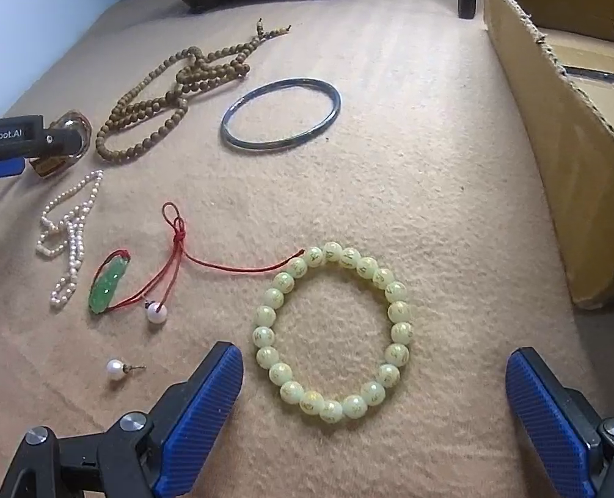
Q: the depth at the loose pearl stud near (x=115, y=369)?
A: 0.286 m B: 0.133 m
A: B
Q: Along the viewing direction, how far away is the tan blanket near (x=429, y=197)?
A: 0.068 m B: 0.329 m C: 0.150 m
A: C
Q: From where this photo was taken, how far away is the spot at (x=589, y=357)?
A: 0.047 m B: 0.098 m
A: B
Q: Next, the distance between the spot at (x=451, y=349) and the tan blanket near (x=429, y=197).
A: 0.095 m B: 0.066 m
A: B
Q: checking depth order, the spot at (x=600, y=50) or the spot at (x=402, y=474) nearer the camera?
A: the spot at (x=600, y=50) B: the spot at (x=402, y=474)
A: B
Q: Is the spot at (x=98, y=137) nearer the camera than the spot at (x=434, y=249), or is it the reverse?
A: the spot at (x=434, y=249) B: the spot at (x=98, y=137)
A: A
Q: Give the depth of the spot at (x=191, y=284) relative to the camera.
A: 0.051 m B: 0.074 m C: 0.153 m D: 0.106 m
A: C
